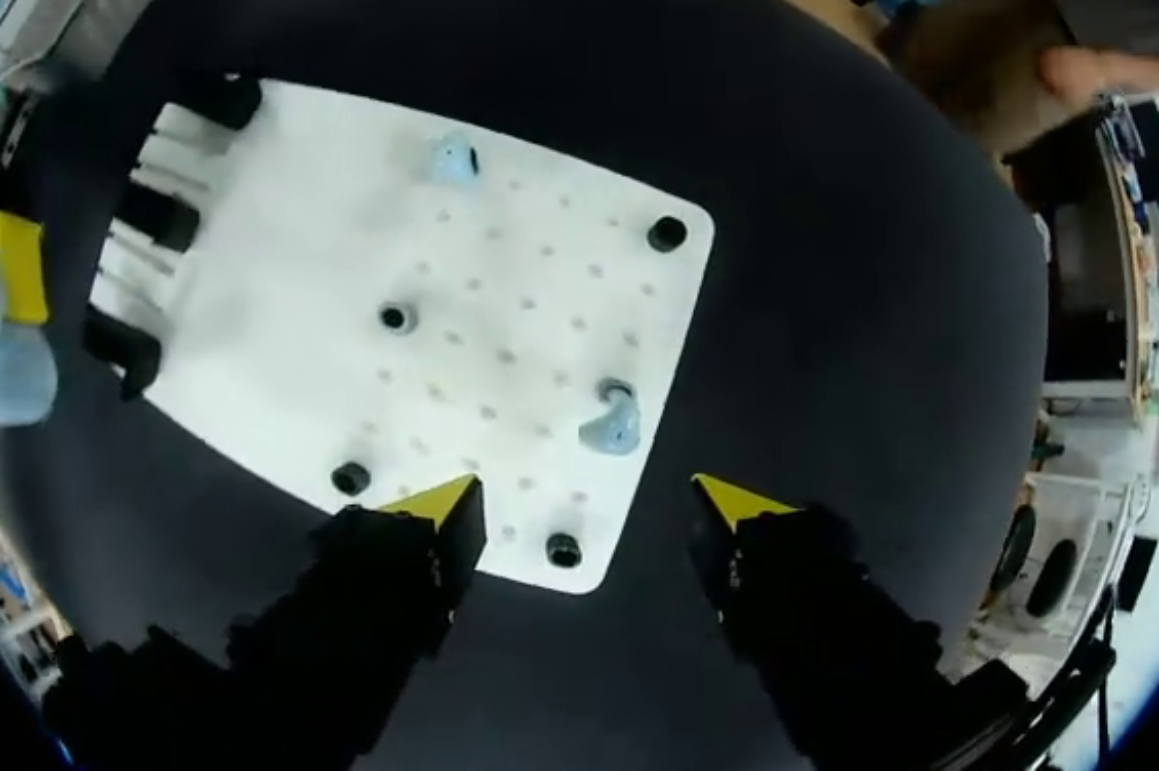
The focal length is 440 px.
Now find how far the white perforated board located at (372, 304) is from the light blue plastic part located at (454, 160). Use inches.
roughly 2.4 inches

